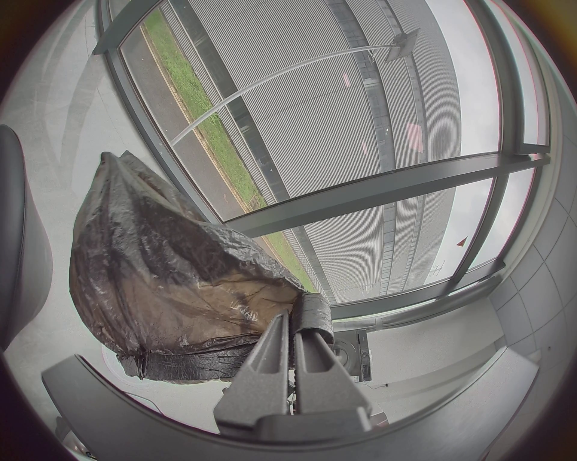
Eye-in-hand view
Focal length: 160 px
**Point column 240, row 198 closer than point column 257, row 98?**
No.

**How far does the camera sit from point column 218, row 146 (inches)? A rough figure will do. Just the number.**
28

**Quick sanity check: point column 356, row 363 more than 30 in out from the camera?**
Yes.

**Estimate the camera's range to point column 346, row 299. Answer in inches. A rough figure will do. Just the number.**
60

